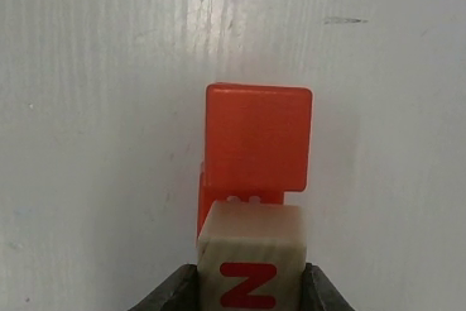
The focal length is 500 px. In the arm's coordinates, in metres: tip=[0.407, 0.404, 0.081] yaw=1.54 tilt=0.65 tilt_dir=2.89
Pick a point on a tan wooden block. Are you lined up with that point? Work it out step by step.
Tan wooden block: pixel (250, 242)
Going straight down, the gripper lands at: (249, 276)
Error right in the image ~ 0.000 m
Error up in the image ~ 0.015 m
Image right, in the arm's axes = (cos(yaw), sin(yaw)) = (cos(1.54), sin(1.54)) = (0.031, 1.000)
Image up, in the arm's axes = (-sin(yaw), cos(yaw)) = (-1.000, 0.031)
Move = error right * image right + error up * image up = 0.000 * (0.031, 1.000) + 0.015 * (-1.000, 0.031) = (-0.015, 0.000) m
Goal = tip + move = (0.407, 0.404) + (-0.015, 0.000) = (0.392, 0.404) m
Distance to move = sqrt((-0.015)**2 + 0.000**2) = 0.015 m
Lined up (within 0.02 m)? 0.015 < 0.02, so yes
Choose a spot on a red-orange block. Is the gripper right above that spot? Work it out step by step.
Red-orange block: pixel (255, 124)
Going straight down, the gripper lands at: (249, 276)
Error right in the image ~ 0.003 m
Error up in the image ~ 0.045 m
Image right, in the arm's axes = (cos(yaw), sin(yaw)) = (cos(1.54), sin(1.54)) = (0.031, 1.000)
Image up, in the arm's axes = (-sin(yaw), cos(yaw)) = (-1.000, 0.031)
Move = error right * image right + error up * image up = 0.003 * (0.031, 1.000) + 0.045 * (-1.000, 0.031) = (-0.045, 0.004) m
Goal = tip + move = (0.407, 0.404) + (-0.045, 0.004) = (0.362, 0.408) m
Distance to move = sqrt((-0.045)**2 + 0.004**2) = 0.045 m
Lined up (within 0.02 m)? 0.045 >= 0.02, so no
